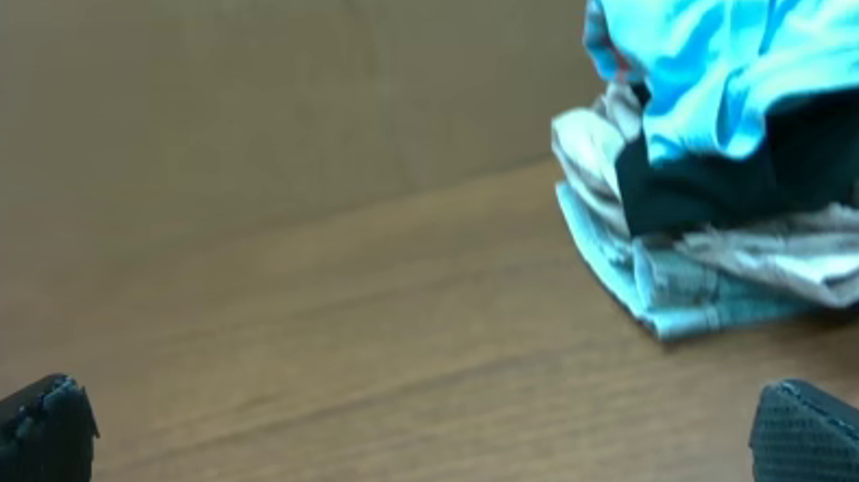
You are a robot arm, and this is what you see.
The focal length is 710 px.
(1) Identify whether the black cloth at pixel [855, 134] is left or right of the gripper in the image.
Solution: Right.
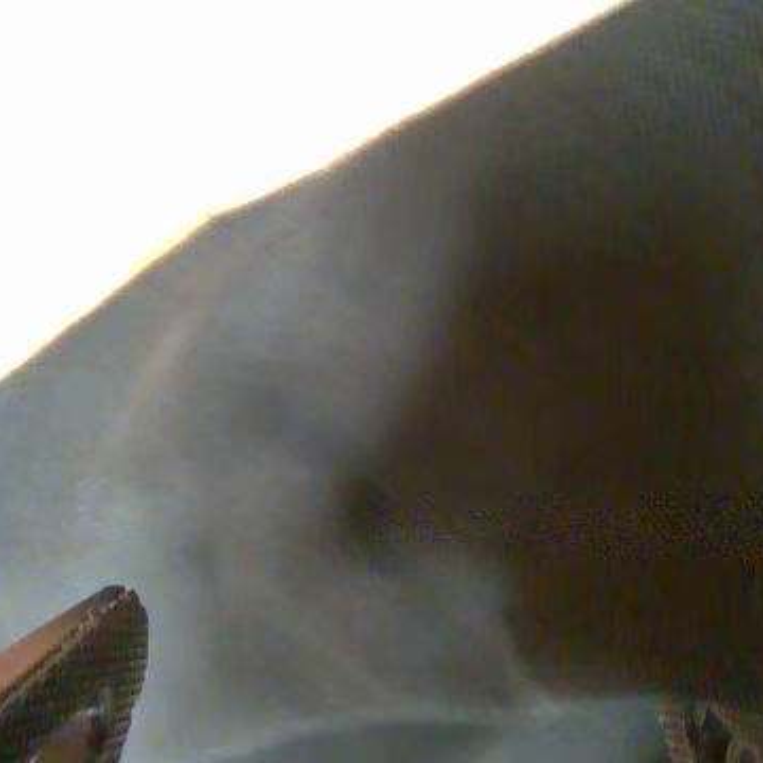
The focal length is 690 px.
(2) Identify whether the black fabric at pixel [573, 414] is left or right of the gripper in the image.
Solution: Right.
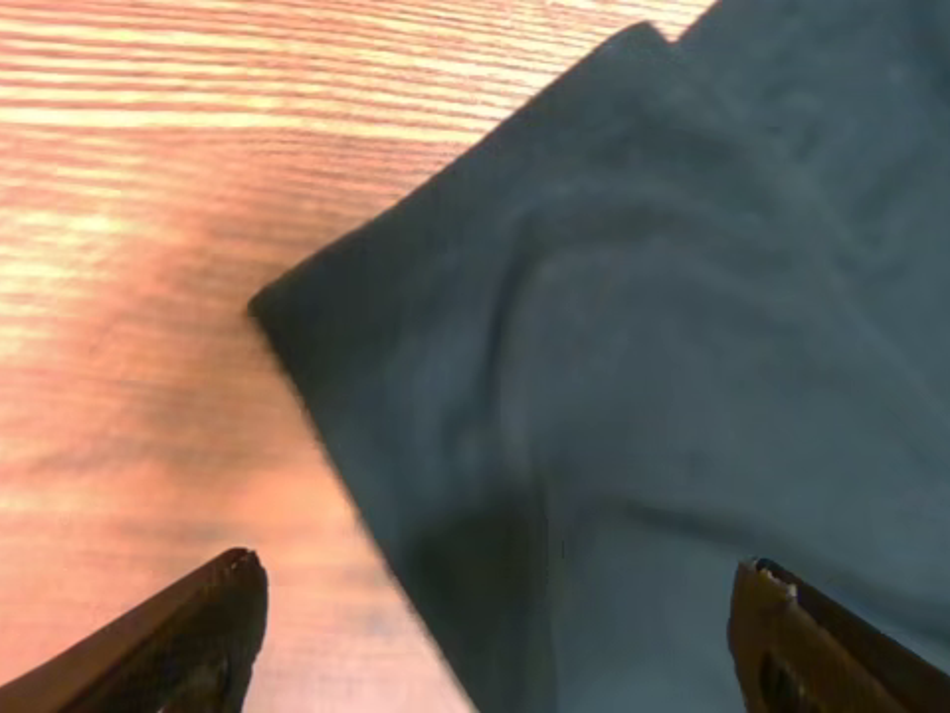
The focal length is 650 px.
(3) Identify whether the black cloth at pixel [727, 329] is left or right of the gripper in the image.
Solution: Right.
